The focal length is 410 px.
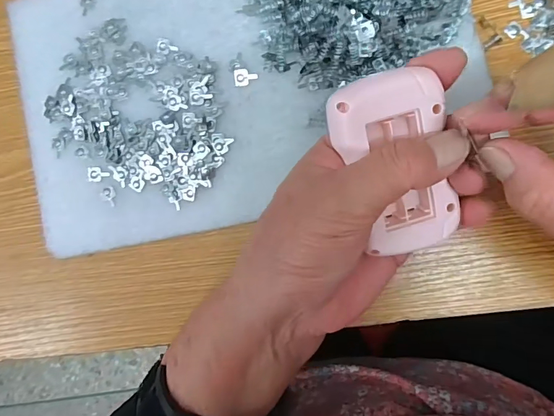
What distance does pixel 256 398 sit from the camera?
0.717 ft

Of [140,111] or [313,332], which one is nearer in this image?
[313,332]

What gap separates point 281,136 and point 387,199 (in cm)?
11.4

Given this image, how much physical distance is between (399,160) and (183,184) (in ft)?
0.504

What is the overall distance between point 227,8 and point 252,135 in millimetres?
86

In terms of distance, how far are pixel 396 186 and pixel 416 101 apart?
0.137ft

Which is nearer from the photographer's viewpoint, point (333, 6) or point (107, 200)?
point (333, 6)

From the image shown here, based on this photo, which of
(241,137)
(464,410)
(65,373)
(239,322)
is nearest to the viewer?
(239,322)

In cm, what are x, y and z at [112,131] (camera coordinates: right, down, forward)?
(-11.2, -5.2, 28.1)

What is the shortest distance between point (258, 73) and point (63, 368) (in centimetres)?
124.8

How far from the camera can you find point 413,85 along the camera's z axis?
0.179 m

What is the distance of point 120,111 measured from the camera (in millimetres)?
283

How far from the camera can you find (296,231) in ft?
0.583

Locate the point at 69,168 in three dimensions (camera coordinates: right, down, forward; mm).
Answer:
(-145, -28, 289)

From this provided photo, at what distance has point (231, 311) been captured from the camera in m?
0.200

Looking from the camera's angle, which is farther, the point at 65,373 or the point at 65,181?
the point at 65,373

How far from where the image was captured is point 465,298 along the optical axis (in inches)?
10.12

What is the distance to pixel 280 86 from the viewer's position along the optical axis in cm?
26.4

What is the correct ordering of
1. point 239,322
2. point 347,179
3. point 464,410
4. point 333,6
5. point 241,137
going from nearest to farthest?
point 347,179, point 239,322, point 333,6, point 241,137, point 464,410

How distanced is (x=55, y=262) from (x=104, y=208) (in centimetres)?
5.8

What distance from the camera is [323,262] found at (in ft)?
0.579

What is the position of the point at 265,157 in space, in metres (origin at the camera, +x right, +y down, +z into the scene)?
(-0.007, -0.033, 0.268)

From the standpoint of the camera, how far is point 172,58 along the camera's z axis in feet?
0.905
